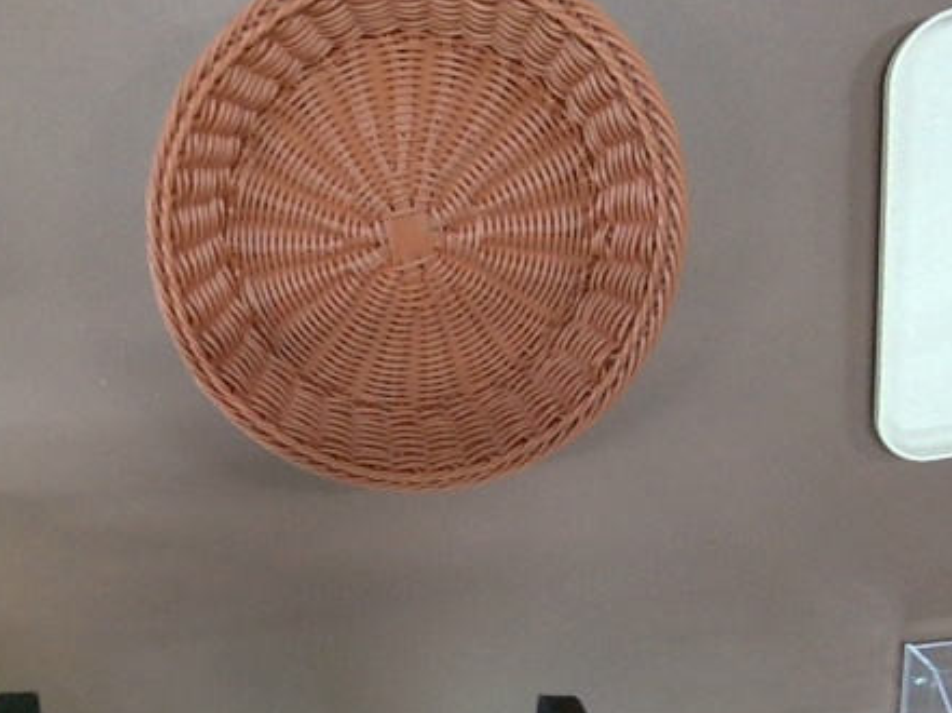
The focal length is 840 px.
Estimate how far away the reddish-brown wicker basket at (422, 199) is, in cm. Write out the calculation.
Physical size ≈ 28.7 cm
Opposite edges: (150, 214), (685, 214)
Size in the image = 685 - 150 = 535 px
Depth = focal length * physical size / size in the image = 840 * 28.7 / 535 = 45.1 cm
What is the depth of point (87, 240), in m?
0.517
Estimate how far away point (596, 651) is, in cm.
60.8
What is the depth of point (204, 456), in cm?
56.5
